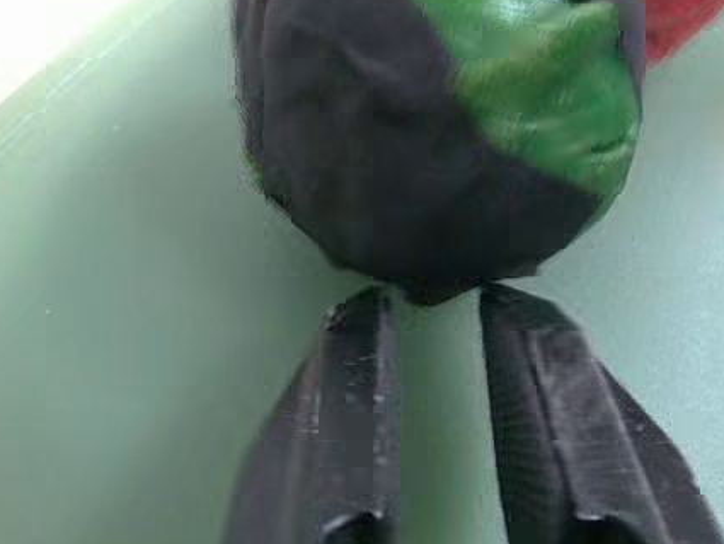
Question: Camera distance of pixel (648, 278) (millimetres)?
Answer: Approx. 116 mm.

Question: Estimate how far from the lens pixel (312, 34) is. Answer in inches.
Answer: Approx. 3.0 in.

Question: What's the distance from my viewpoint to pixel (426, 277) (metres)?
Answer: Approx. 0.088 m.

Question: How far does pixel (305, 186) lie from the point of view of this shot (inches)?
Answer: Approx. 3.4 in.

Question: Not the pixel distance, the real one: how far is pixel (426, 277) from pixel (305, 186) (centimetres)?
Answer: Approx. 2.0 cm.

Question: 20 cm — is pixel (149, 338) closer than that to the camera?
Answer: Yes.

